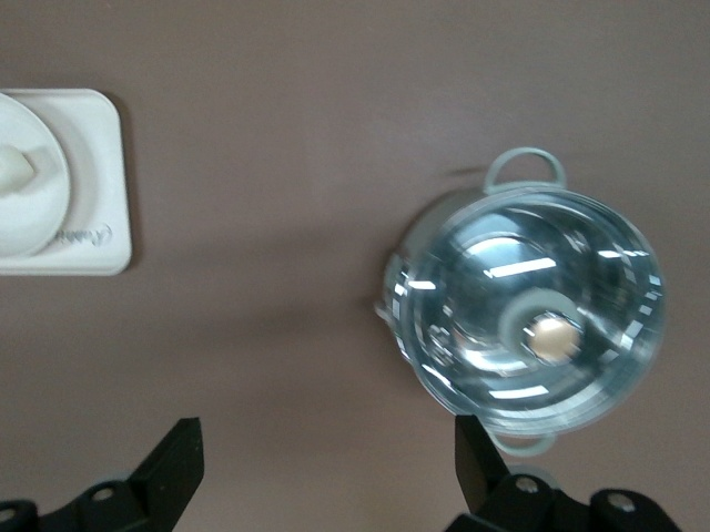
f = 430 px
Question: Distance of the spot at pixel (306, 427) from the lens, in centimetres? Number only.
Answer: 57.4

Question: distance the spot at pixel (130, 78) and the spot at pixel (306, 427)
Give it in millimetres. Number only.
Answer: 482

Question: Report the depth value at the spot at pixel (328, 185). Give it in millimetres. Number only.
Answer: 508

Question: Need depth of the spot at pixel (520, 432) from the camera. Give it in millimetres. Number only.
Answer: 436

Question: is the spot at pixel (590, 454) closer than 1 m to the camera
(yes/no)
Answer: Yes.

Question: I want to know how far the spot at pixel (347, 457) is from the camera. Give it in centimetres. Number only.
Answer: 58.0

